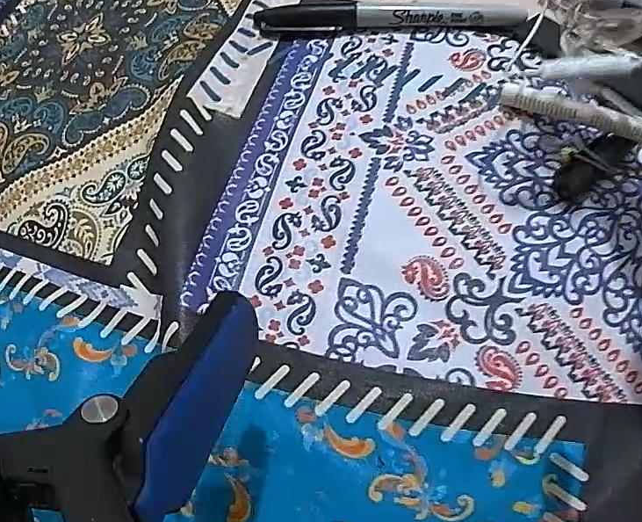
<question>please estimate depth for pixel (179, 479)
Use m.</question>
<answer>0.085 metres</answer>
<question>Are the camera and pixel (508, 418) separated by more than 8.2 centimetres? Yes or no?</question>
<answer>yes</answer>
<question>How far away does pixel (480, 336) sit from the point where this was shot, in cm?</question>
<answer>16.7 centimetres</answer>
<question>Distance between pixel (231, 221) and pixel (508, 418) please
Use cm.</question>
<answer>11.3 centimetres</answer>
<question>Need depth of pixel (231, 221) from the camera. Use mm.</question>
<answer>191 millimetres</answer>
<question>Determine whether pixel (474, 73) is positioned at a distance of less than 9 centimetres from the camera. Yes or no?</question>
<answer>no</answer>
